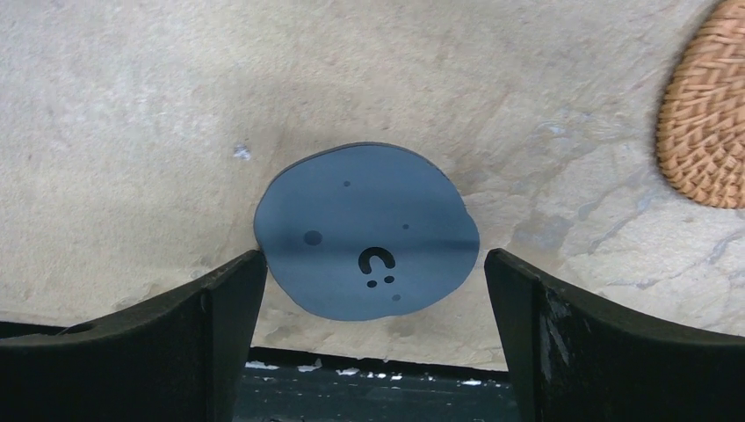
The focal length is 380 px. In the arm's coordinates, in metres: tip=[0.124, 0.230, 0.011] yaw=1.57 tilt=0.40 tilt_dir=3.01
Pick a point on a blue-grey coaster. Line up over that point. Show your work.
Blue-grey coaster: at (367, 230)
Where the gripper would land: (375, 256)
Error right in the image ≈ -0.003 m
Error up in the image ≈ 0.012 m
Image right, in the arm's axes = (cos(yaw), sin(yaw)) = (cos(1.57), sin(1.57)) = (0.001, 1.000)
Image up, in the arm's axes = (-sin(yaw), cos(yaw)) = (-1.000, 0.001)
Move = error right · image right + error up · image up = -0.003 · (0.001, 1.000) + 0.012 · (-1.000, 0.001) = (-0.012, -0.003) m
Goal = tip + move = (0.124, 0.230) + (-0.012, -0.003) = (0.112, 0.227) m
Length of the move = √((-0.012)² + (-0.003)²) = 0.012 m
Lined up to begin with (within 0.02 m)? 0.012 < 0.02, so yes
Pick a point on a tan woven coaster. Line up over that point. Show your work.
Tan woven coaster: at (707, 132)
Where the gripper would land: (375, 256)
Error right in the image ≈ 0.120 m
Error up in the image ≈ 0.046 m
Image right, in the arm's axes = (cos(yaw), sin(yaw)) = (cos(1.57), sin(1.57)) = (0.001, 1.000)
Image up, in the arm's axes = (-sin(yaw), cos(yaw)) = (-1.000, 0.001)
Move = error right · image right + error up · image up = 0.120 · (0.001, 1.000) + 0.046 · (-1.000, 0.001) = (-0.046, 0.120) m
Goal = tip + move = (0.124, 0.230) + (-0.046, 0.120) = (0.078, 0.350) m
Length of the move = √((-0.046)² + 0.120²) = 0.129 m
Lined up to begin with (within 0.02 m)? 0.129 ≥ 0.02, so no
